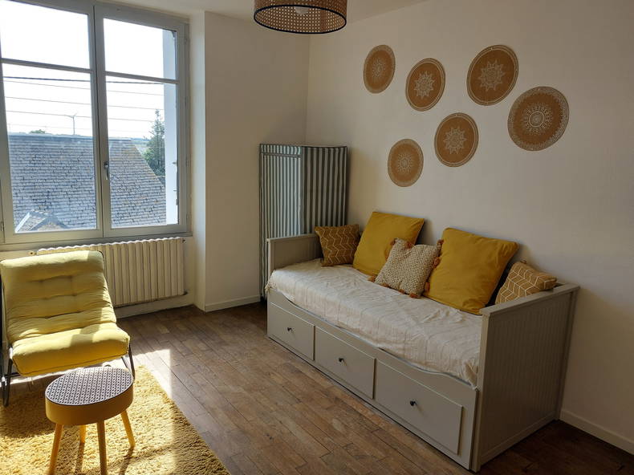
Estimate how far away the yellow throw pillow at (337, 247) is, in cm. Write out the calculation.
Edges: (314, 232), (359, 232)
Actual size ≈ 39.8 cm
Size in the image = 359 - 314 = 45 px
Focal length ≈ 440 px
Distance from the camera = focal length × actual size / size in the image = 440 × 39.8 / 45 = 389.2 cm
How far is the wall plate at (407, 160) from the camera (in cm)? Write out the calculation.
Edges: (405, 139), (405, 187)
Actual size ≈ 38.9 cm
Size in the image = 187 - 139 = 48 px
Distance from the camera = focal length × actual size / size in the image = 440 × 38.9 / 48 = 356.6 cm
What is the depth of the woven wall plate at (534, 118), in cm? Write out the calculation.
Edges: (538, 86), (538, 151)
Actual size ≈ 39.1 cm
Size in the image = 151 - 86 = 65 px
Distance from the camera = focal length × actual size / size in the image = 440 × 39.1 / 65 = 264.7 cm
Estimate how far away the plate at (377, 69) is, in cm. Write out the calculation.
Edges: (378, 45), (378, 93)
Actual size ≈ 40.5 cm
Size in the image = 93 - 45 = 48 px
Distance from the camera = focal length × actual size / size in the image = 440 × 40.5 / 48 = 371.2 cm
